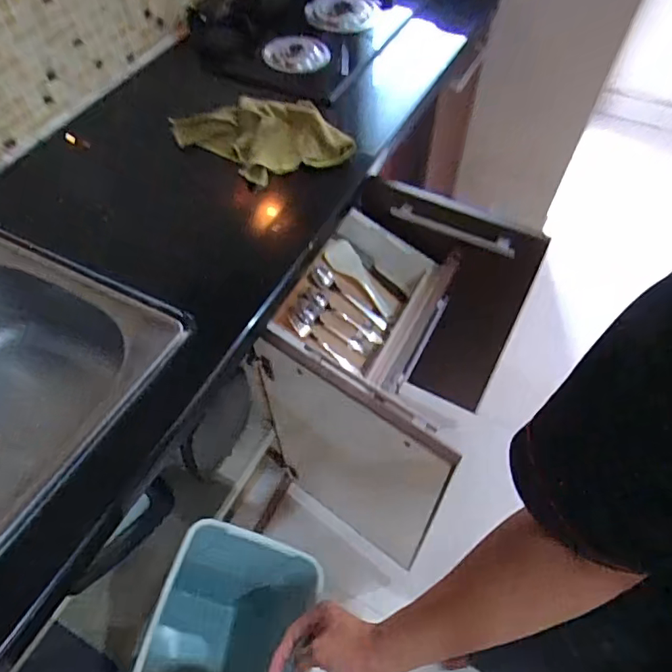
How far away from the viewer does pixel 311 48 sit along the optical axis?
110.6 centimetres

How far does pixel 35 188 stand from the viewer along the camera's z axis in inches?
42.82

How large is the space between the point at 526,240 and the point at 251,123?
1.854 ft

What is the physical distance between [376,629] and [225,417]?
62.2 centimetres

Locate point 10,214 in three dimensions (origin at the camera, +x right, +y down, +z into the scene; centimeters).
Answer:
(-68.8, -25.8, 110.0)

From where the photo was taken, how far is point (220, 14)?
49.32 inches

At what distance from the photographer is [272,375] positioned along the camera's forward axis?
87.9cm

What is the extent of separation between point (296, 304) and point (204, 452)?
36.1 cm

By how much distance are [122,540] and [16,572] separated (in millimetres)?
167

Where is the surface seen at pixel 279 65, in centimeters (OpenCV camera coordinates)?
(-12.2, -58.9, 113.1)

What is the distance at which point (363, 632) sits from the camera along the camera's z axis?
0.547m

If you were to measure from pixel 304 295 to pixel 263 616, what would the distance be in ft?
1.871

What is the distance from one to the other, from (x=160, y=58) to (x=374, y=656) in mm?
1256

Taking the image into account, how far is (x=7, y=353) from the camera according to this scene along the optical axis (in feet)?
2.900

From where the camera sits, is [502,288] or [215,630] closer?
[215,630]

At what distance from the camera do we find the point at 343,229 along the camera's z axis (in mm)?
1028

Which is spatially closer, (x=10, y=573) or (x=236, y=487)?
(x=10, y=573)

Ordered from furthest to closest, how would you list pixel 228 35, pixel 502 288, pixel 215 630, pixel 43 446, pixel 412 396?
pixel 412 396 → pixel 228 35 → pixel 502 288 → pixel 43 446 → pixel 215 630

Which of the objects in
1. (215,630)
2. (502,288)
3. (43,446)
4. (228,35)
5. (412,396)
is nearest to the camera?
(215,630)

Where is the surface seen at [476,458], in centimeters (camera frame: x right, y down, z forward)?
(41.2, 36.0, 152.6)

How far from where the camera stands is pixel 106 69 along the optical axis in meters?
1.101

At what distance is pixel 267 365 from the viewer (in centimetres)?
86.4

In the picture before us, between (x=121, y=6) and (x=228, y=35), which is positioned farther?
(x=228, y=35)
